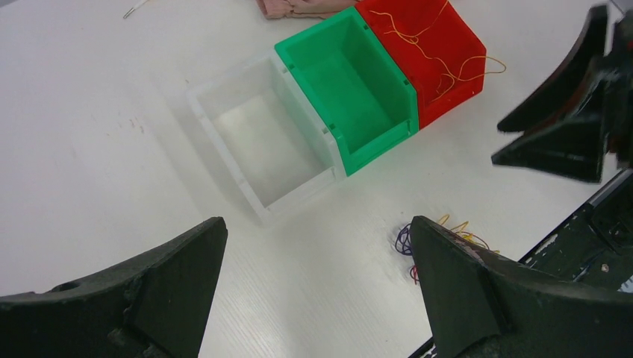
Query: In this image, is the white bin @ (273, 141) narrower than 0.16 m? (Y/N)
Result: Y
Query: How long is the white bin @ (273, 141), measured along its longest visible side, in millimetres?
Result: It measures roughly 176 mm.
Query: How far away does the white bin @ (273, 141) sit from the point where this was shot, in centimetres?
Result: Its depth is about 44.4 cm.
